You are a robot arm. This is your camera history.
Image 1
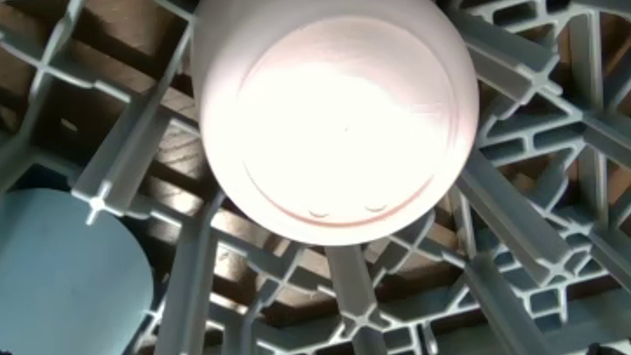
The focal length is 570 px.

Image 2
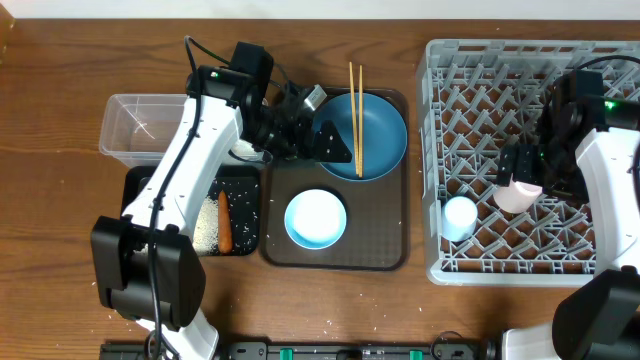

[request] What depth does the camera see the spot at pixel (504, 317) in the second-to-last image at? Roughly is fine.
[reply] 21 centimetres or so.
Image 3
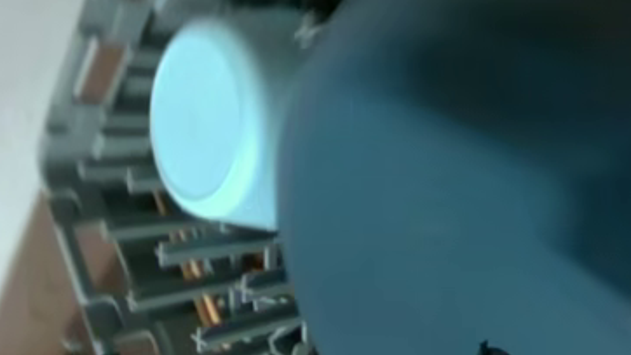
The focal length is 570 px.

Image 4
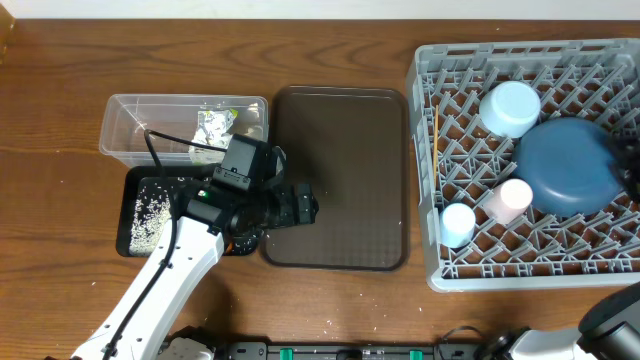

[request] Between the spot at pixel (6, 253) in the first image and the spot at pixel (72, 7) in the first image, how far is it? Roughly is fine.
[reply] About 8 centimetres apart.
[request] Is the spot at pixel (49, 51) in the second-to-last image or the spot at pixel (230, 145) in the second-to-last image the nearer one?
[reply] Should be the spot at pixel (230, 145) in the second-to-last image.
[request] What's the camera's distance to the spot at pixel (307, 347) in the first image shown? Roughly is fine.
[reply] Roughly 25 centimetres.
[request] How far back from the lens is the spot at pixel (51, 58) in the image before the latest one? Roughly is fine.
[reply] I'd estimate 55 centimetres.
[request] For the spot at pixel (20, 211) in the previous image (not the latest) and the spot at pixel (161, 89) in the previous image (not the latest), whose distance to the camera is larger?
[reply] The spot at pixel (20, 211) in the previous image (not the latest) is further away.
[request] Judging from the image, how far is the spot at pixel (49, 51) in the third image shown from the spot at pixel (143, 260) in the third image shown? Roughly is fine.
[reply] roughly 26 centimetres
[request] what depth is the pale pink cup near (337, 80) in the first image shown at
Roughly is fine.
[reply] Roughly 11 centimetres.
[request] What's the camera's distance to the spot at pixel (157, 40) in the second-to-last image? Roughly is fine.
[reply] 39 centimetres from the camera.
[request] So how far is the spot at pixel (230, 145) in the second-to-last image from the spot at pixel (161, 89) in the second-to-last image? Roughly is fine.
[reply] Best guess: 7 centimetres.
